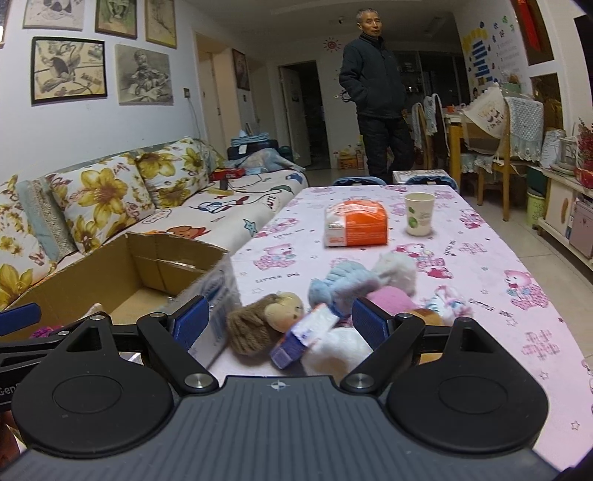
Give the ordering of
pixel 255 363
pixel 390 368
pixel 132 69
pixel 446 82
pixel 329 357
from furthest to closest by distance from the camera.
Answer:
pixel 446 82 > pixel 132 69 > pixel 255 363 > pixel 329 357 > pixel 390 368

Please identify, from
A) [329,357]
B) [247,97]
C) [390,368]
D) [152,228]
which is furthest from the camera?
[247,97]

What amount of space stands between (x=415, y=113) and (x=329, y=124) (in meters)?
1.769

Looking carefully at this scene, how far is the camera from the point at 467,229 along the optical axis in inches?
18.89

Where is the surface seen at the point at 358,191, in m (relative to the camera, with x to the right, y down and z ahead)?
(0.252, -0.141, 0.875)

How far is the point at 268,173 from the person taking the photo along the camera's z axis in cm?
183.5

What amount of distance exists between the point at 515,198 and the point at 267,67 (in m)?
3.677

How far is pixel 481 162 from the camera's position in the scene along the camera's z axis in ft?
5.062

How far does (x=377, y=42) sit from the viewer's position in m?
1.283

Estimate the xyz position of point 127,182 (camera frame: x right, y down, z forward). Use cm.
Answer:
(-67.5, -22.5, 106.6)

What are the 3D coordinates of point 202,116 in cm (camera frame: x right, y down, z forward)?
(-66.3, -99.4, 212.3)

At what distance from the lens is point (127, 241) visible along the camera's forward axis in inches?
14.38

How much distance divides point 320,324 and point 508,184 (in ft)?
6.053

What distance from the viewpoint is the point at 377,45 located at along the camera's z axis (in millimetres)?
1293

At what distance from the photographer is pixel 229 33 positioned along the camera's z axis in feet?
8.168

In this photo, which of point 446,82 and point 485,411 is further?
point 446,82

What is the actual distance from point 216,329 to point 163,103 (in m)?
1.866

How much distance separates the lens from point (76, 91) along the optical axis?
966 mm

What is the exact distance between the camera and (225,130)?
289.2 cm

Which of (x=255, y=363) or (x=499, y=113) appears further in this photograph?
(x=499, y=113)

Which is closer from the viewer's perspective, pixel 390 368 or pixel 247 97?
pixel 390 368

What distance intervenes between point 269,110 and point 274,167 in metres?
2.440

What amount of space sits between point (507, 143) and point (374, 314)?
1845 mm
